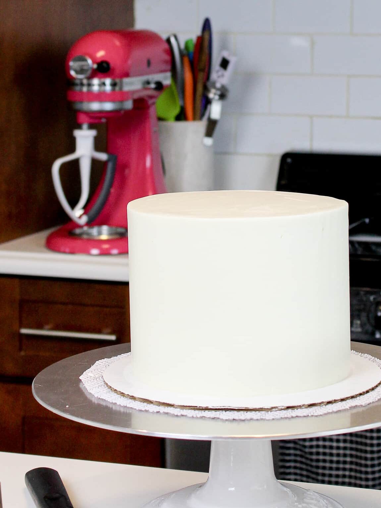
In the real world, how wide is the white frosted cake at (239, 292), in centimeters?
17.7 cm

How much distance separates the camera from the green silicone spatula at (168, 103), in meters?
1.921 m

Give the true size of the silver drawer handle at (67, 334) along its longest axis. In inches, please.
5.4 in

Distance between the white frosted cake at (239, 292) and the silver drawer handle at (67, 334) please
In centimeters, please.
70.2 cm

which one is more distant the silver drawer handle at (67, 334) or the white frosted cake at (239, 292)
the silver drawer handle

